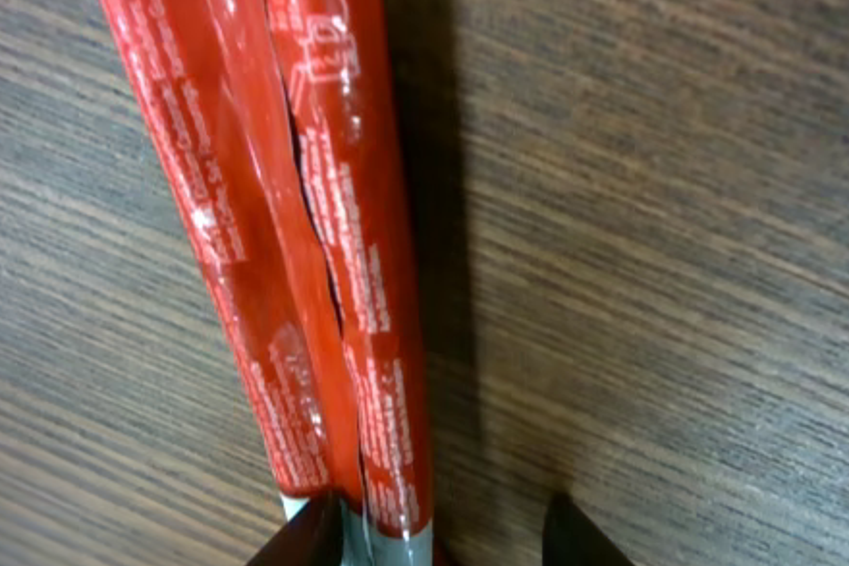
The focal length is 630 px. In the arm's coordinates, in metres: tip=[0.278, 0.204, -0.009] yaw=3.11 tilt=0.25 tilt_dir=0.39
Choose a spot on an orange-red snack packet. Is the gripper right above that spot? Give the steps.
Orange-red snack packet: at (246, 26)
Going straight down, the gripper lands at: (442, 525)
Gap right in the picture ≈ -0.021 m
Gap up in the picture ≈ 0.069 m
Picture right, in the arm's axes = (cos(yaw), sin(yaw)) = (cos(3.11), sin(3.11)) = (-1.000, 0.032)
Picture up, in the arm's axes = (-sin(yaw), cos(yaw)) = (-0.032, -1.000)
Move = gap right * picture right + gap up * picture up = -0.021 * (-1.000, 0.032) + 0.069 * (-0.032, -1.000) = (0.019, -0.070) m
Target = tip + move = (0.278, 0.204) + (0.019, -0.070) = (0.297, 0.134) m
Distance to move = sqrt(0.019^2 + (-0.070)^2) = 0.073 m
Lined up (within 0.02 m)? 0.073 >= 0.02, so no
